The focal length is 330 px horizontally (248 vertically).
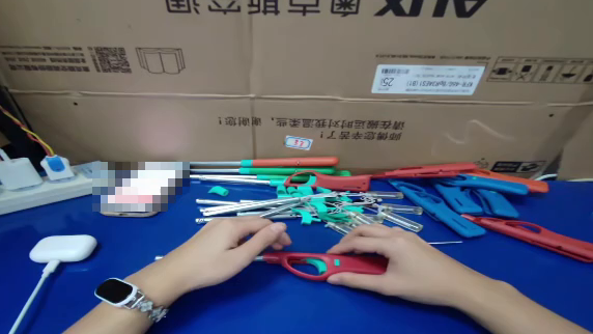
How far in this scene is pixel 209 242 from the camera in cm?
27.9

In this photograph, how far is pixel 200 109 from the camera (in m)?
0.511

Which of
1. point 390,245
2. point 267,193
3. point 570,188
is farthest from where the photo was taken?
point 570,188

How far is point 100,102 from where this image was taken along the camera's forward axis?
49.9cm

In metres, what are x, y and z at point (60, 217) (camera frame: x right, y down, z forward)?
(-0.367, 0.103, 0.493)

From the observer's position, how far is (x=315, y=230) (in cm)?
42.1

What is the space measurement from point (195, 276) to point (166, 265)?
1.14 inches

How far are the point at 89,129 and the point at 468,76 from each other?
0.566 meters

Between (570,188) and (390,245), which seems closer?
(390,245)

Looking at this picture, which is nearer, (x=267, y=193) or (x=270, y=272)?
(x=270, y=272)

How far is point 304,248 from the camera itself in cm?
40.2

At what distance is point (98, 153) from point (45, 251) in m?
0.275

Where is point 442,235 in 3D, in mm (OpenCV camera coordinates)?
(185, 116, 420)

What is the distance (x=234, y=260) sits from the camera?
0.917ft

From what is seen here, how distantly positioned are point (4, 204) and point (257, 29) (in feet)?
1.442

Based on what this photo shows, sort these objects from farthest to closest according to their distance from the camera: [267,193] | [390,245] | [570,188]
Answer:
[570,188] → [267,193] → [390,245]

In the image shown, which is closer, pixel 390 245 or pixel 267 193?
pixel 390 245

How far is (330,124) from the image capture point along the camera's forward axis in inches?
20.97

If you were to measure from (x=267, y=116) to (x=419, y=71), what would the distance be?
0.222 m

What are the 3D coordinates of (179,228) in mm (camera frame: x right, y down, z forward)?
(-152, 105, 414)

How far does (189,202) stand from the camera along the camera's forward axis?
466 millimetres

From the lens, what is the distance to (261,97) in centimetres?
50.4

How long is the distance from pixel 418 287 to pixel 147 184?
1.353 ft
